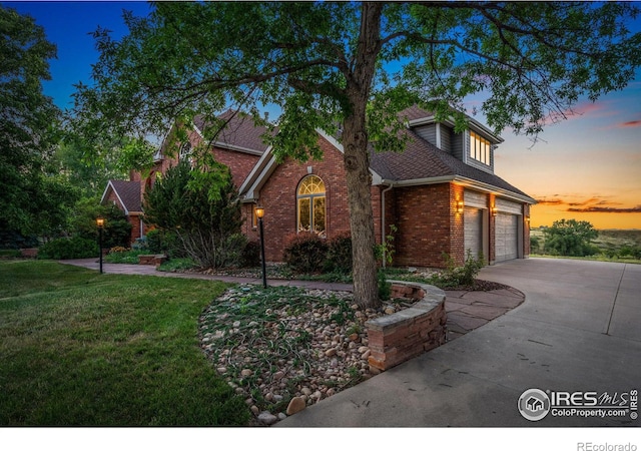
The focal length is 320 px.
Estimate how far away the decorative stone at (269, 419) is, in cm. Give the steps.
Endpoints: (256, 418), (278, 418)
True size ≈ 16.0 cm
Size in pixels = 278 − 256 = 22 px
Depth = focal length × true size ÷ size in pixels = 320 × 16.0 ÷ 22 = 232.7 cm
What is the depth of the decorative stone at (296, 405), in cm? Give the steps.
Endpoints: (287, 406), (306, 406)
True size ≈ 14.3 cm
Size in pixels = 306 − 287 = 19 px
Depth = focal length × true size ÷ size in pixels = 320 × 14.3 ÷ 19 = 240.8 cm
